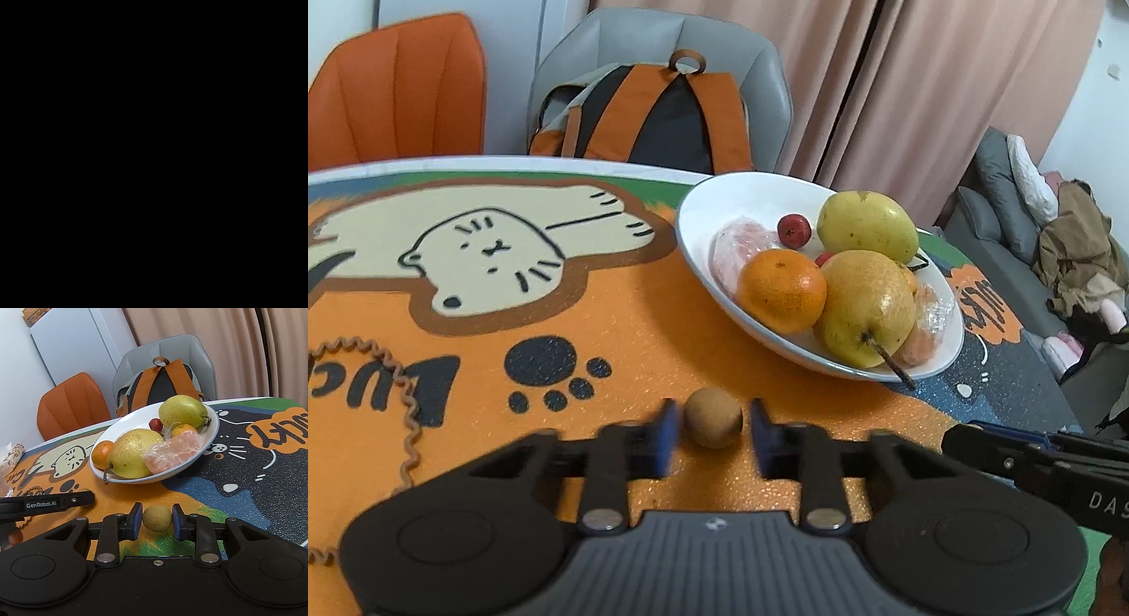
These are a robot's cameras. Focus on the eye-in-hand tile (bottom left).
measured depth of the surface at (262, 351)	93.5 cm
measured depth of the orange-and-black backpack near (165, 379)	60.7 cm
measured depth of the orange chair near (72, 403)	96.7 cm
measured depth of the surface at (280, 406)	26.6 cm
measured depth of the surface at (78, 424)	103.2 cm
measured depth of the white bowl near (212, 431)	21.3 cm
